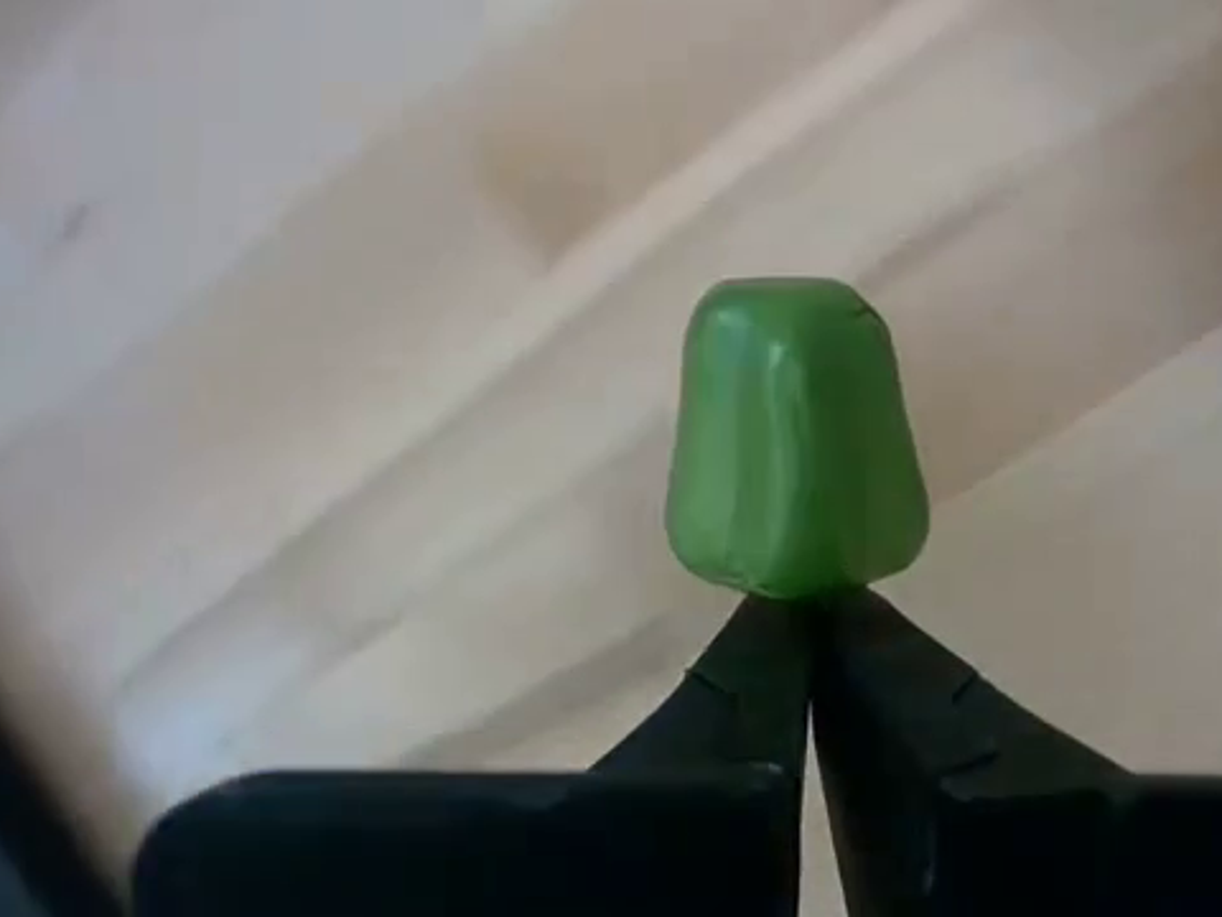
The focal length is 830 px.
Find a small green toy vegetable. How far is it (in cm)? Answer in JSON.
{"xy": [798, 510], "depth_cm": 8.7}
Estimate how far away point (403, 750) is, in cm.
21.5
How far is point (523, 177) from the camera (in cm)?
18.6
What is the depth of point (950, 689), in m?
0.073
